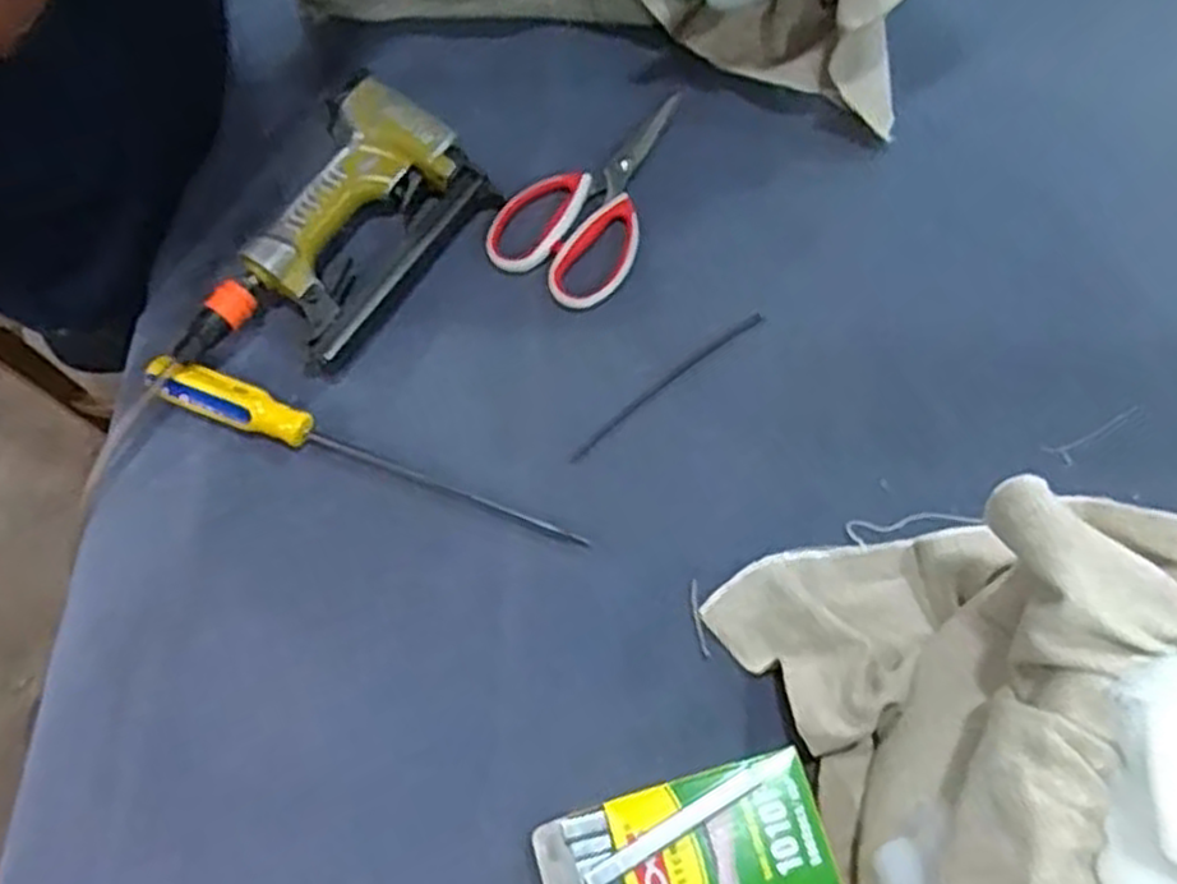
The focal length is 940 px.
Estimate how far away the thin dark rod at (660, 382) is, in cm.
63.0
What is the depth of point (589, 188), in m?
0.67
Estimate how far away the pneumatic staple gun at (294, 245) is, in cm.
64.3
